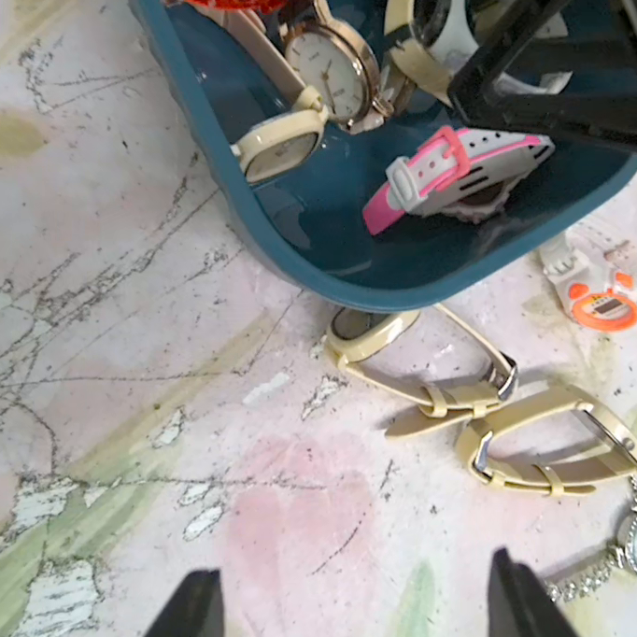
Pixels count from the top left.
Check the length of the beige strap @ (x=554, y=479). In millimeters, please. Around 58 mm
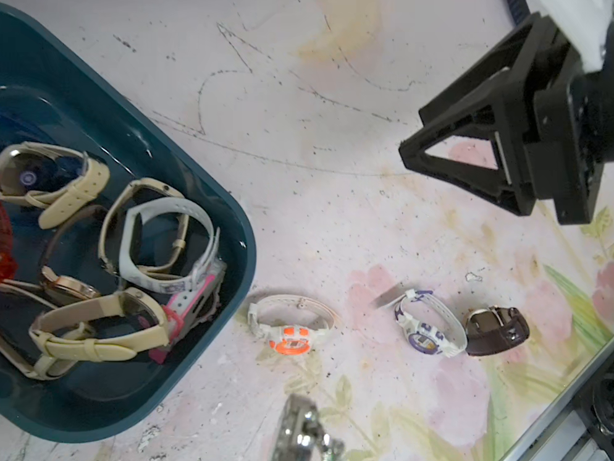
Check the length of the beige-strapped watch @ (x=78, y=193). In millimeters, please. Around 62 mm
